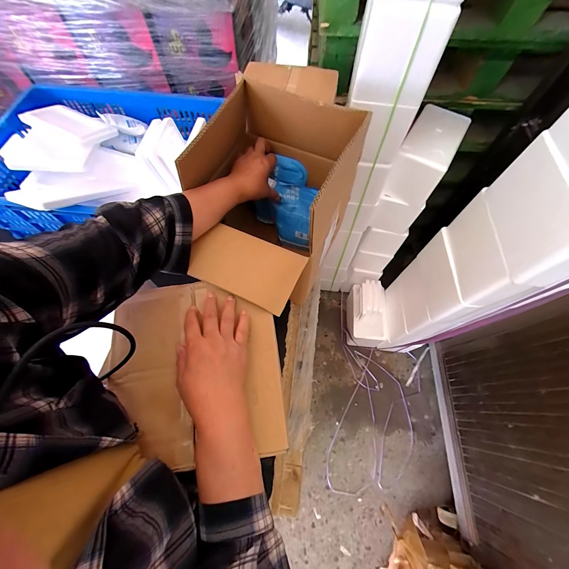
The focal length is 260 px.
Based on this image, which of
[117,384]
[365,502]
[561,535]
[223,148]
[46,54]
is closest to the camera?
[117,384]

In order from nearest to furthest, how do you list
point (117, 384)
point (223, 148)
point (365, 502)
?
point (117, 384)
point (223, 148)
point (365, 502)

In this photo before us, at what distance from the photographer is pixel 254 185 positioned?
1.690ft

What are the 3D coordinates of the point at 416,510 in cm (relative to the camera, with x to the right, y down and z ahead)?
(56.1, 95.9, 112.2)

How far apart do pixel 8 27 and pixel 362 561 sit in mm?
2289

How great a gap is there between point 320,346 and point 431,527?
840 millimetres

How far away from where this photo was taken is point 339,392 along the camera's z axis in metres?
1.327

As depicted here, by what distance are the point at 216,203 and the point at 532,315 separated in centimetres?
86.6

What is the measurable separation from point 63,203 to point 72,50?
0.765 m

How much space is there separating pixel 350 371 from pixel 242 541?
1.183m

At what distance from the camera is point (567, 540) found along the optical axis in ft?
2.038

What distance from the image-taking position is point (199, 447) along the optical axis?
0.295m

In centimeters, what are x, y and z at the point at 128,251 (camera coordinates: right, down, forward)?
(-20.3, -4.2, 34.4)

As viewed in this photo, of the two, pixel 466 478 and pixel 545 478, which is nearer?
pixel 545 478

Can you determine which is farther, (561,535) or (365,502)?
(365,502)

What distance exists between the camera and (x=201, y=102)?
75.1cm

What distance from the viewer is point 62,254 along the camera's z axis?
0.910 ft

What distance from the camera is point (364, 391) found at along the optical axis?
131.8 centimetres

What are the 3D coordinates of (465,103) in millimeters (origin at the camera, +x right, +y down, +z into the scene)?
(577, -576, 841)

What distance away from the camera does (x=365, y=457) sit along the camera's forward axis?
1.210m

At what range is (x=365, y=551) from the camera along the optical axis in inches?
41.97

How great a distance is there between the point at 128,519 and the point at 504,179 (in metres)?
0.924

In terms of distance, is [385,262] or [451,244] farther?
[385,262]
